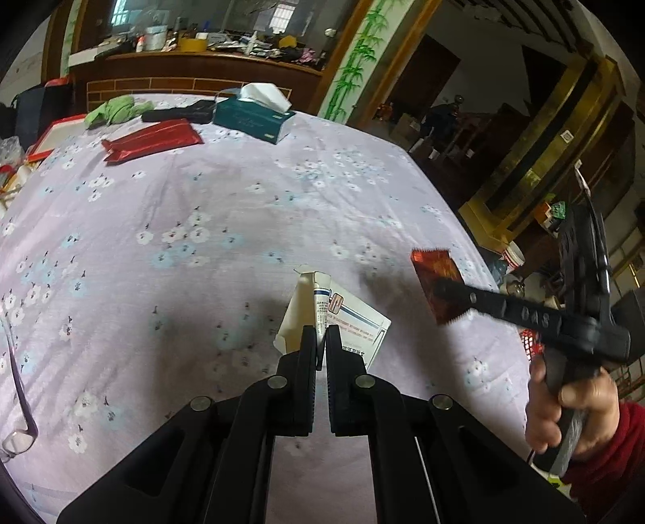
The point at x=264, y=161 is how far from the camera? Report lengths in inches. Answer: 14.6 inches.
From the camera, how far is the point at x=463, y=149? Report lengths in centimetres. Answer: 271.6 centimetres.
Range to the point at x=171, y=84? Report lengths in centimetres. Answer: 62.6 centimetres.
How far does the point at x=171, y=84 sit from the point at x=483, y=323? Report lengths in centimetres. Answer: 120.2 centimetres.
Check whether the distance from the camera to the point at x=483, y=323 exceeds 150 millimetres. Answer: Yes.
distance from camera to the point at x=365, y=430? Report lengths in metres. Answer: 0.060 metres.
